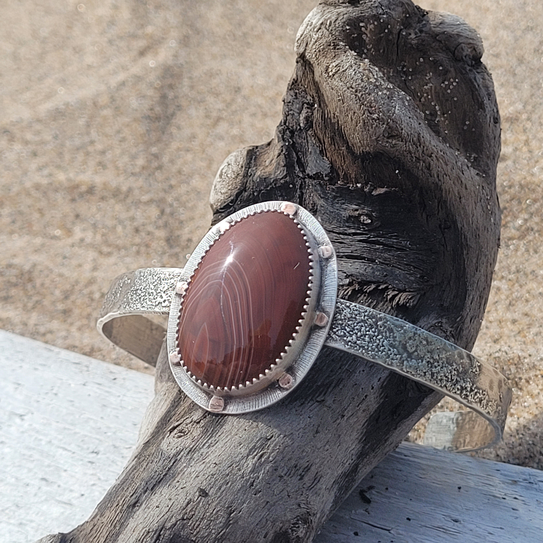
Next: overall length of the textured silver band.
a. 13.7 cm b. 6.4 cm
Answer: b
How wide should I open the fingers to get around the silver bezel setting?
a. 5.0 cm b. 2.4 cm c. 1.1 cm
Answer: b
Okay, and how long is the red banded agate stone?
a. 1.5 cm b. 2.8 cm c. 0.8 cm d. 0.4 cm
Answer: b
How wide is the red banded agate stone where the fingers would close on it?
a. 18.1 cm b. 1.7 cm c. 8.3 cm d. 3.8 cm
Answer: b
